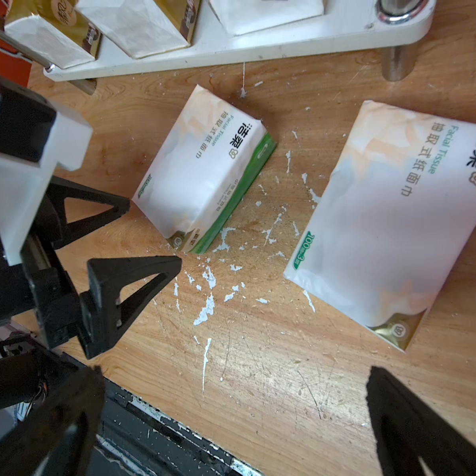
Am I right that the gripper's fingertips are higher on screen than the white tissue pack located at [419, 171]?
no
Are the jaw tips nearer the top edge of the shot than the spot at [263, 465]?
yes
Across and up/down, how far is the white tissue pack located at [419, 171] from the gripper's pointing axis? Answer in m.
0.111 m to the right / 0.046 m up
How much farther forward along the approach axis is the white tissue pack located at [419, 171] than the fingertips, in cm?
10.1 cm
